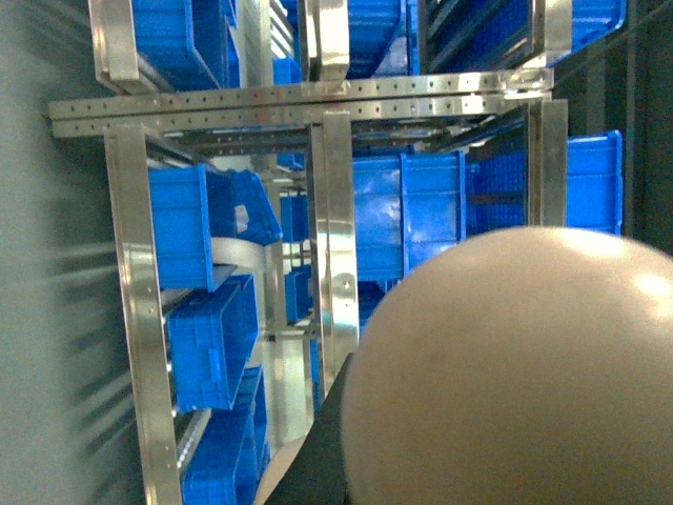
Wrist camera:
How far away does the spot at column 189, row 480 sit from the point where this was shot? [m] approximately 1.367 m
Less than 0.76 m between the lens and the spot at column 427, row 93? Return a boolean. false
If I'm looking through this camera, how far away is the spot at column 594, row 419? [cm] approximately 5.6 cm
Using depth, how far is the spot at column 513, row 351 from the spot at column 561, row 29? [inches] approximately 48.8 in
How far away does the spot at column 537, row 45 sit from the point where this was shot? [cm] approximately 105.0 cm
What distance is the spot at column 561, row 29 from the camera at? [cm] approximately 103.0 cm
